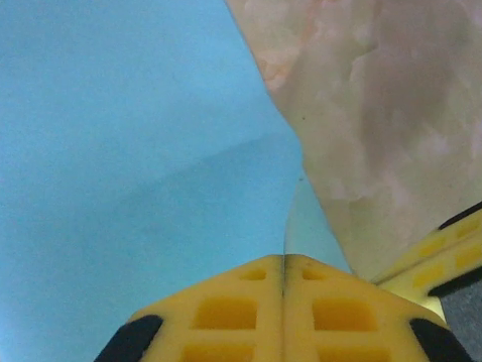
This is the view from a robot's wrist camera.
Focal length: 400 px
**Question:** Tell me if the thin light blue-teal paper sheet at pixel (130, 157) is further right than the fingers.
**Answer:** no

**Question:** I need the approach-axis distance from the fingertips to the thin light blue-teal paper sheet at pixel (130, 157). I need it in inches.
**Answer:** 1.1 inches

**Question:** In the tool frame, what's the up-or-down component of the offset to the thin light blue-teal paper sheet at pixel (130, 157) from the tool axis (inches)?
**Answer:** up: 0.3 inches

